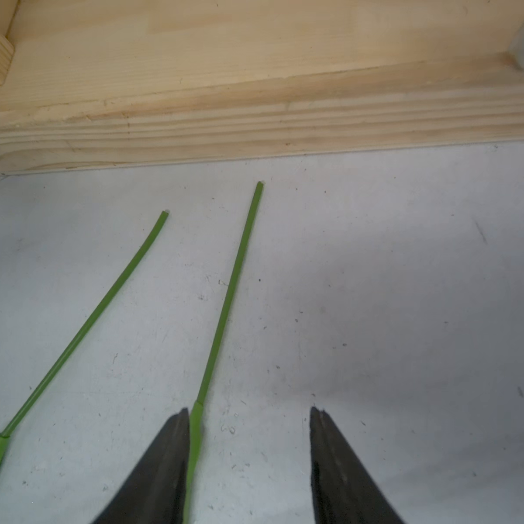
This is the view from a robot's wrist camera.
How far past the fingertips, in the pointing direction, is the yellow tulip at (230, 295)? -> 10.7 cm
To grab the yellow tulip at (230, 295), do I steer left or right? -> Left
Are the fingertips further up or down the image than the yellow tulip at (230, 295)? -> Down
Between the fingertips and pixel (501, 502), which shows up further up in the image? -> The fingertips
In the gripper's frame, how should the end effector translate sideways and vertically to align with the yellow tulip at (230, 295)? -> Left 1.3 cm; down 2.1 cm
